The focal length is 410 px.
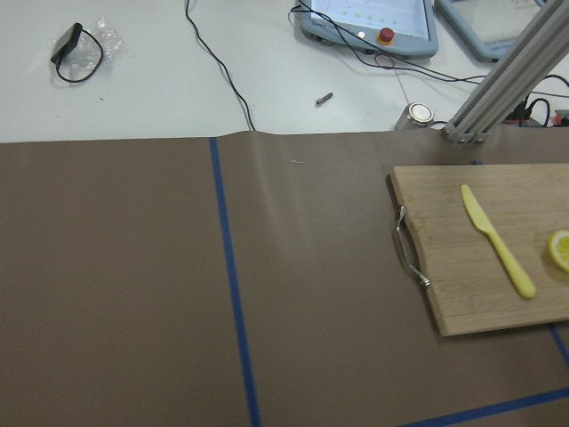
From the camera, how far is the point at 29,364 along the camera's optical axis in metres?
0.41

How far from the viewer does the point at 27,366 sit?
410 millimetres

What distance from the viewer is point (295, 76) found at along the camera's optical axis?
0.80 metres

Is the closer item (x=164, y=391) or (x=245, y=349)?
(x=164, y=391)

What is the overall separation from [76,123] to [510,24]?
3.193 feet

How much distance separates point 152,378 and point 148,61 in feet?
1.86

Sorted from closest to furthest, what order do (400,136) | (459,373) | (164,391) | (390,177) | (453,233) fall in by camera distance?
(164,391)
(459,373)
(453,233)
(390,177)
(400,136)

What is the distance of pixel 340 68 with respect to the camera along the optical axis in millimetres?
837

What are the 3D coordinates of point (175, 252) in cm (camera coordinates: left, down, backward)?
(13.0, 4.3, -49.1)

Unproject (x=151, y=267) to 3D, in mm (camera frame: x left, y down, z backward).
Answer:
(154, 59, -478)

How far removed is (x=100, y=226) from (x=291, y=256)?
0.23 metres

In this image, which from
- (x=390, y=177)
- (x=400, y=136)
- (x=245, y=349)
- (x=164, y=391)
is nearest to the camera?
(x=164, y=391)

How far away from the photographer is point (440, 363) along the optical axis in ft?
1.60

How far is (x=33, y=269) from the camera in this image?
0.45 meters

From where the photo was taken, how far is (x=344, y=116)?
777mm

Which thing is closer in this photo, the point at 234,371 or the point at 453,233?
the point at 234,371

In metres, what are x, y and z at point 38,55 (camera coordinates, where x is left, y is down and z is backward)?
(0.428, -0.279, -0.715)

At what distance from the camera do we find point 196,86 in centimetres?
74.7

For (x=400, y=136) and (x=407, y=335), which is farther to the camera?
(x=400, y=136)

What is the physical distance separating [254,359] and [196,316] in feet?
0.27

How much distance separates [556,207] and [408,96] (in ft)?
1.17

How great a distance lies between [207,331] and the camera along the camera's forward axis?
0.46 m

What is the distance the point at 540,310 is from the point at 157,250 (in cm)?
48.5
